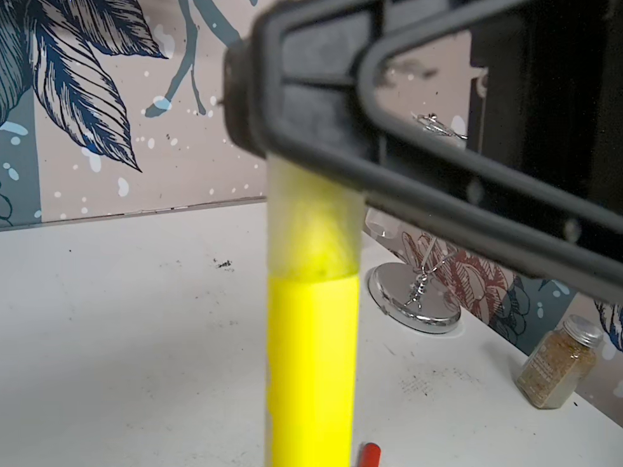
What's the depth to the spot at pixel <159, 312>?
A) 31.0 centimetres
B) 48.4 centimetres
B)
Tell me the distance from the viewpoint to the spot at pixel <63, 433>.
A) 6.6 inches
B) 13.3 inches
B)
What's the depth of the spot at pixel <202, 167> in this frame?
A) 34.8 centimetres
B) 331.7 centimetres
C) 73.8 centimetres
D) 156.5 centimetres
C)
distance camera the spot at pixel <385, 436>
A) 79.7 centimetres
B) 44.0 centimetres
B)
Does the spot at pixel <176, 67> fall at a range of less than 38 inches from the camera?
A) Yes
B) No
A)
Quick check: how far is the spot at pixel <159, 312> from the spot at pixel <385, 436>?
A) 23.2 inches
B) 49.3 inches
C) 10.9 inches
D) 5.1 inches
C)
